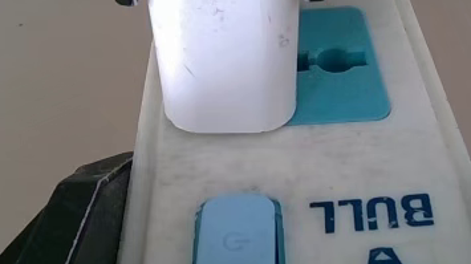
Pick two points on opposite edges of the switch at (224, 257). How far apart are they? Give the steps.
Real size ≈ 1.1 cm
Endpoints: (195, 257), (276, 257)
Size in pixels = 276 - 195 = 81 px
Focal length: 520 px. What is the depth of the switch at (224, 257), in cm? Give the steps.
Depth = focal length × real size / size in pixels = 520 × 1.1 / 81 = 7.1 cm
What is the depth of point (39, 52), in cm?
17.2
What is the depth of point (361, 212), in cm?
8.0
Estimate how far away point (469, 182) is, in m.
0.08
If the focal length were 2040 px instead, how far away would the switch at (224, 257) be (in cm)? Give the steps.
Depth = focal length × real size / size in pixels = 2040 × 1.1 / 81 = 27.7 cm
